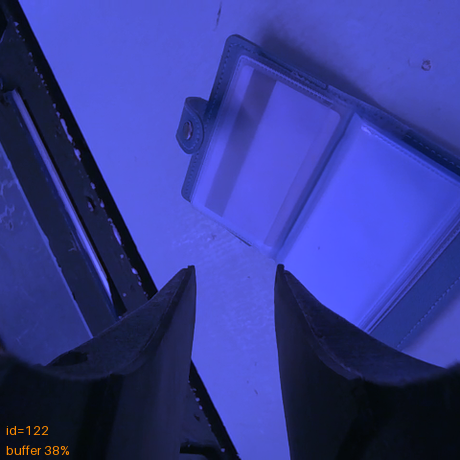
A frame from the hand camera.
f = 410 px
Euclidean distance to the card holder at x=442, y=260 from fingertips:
3.8 in
